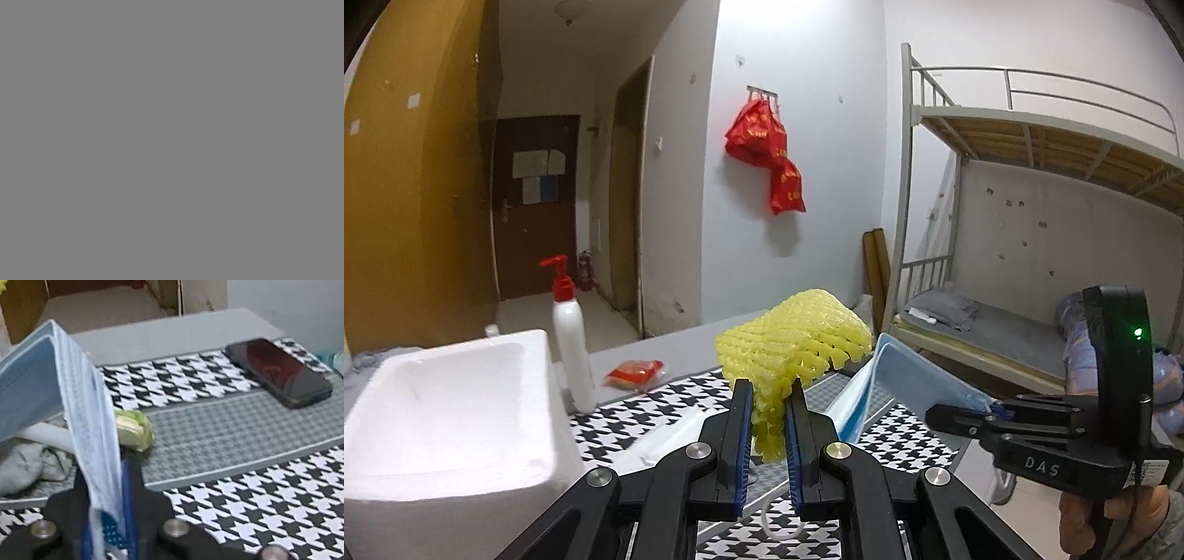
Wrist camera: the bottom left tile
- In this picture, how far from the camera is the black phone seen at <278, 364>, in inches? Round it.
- Close to 16 in.
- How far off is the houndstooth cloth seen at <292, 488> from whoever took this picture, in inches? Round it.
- Close to 11 in.
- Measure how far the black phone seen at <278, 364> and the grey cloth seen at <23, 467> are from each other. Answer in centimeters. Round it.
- 34 cm
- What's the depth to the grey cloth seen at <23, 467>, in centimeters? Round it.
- It's 28 cm away.
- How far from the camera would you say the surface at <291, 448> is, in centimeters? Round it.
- Approximately 31 cm.
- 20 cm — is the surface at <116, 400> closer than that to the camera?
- no
